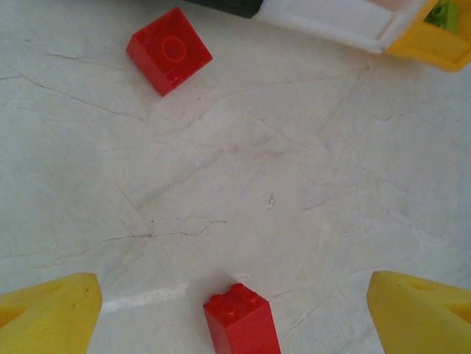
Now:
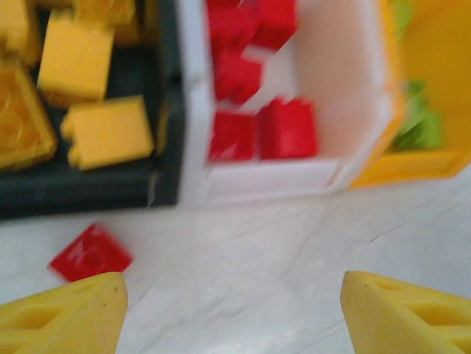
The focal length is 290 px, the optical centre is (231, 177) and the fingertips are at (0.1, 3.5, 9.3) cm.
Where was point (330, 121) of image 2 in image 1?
out of view
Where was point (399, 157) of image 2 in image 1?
[433, 29]
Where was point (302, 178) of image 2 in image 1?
[361, 21]
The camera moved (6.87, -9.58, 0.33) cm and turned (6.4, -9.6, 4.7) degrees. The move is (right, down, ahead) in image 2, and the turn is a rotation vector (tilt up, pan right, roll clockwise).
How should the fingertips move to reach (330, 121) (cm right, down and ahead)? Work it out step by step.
In image 1: out of view, so can't triangulate
Depth ~ 20.9 cm
Right of the camera = (x - centre x) * depth / focal length = (330 - 231) * 20.9 / 290 = 7.1 cm
Down from the camera = (y - centre y) * depth / focal length = (121 - 177) * 20.9 / 290 = -4.0 cm
Offset = (right, down, depth) - fingertips = (7.1, -4.0, 20.9) - (0.1, 3.5, 9.3) = (7.0, -7.5, 11.6) cm
Between the fingers? no
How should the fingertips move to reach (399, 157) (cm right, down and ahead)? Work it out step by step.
In image 1: (433, 29)
Lens distortion: small
Without the rotation = (433, 29) rotated by (-6.4, 9.6, -4.7) degrees = (487, 32)
Shift in y = 32 - 157 = -125 px
Pixels from centre = 32 - 177 = -145 px
Depth = (focal length * move down - pixels from centre * move ahead) / shift = (290 * (-9.58) - (-145) * 0.33) / (-125) = (-2778.2 - (-47.85)) / (-125) = -2730.35 / (-125) = 21.8 cm
Right of the camera ~ 12.8 cm
Down from the camera ~ -1.6 cm
Offset = (right, down, depth) - fingertips = (12.8, -1.6, 21.8) - (0.1, 3.5, 9.3) = (12.7, -5.1, 12.5) cm
Between the fingers? no
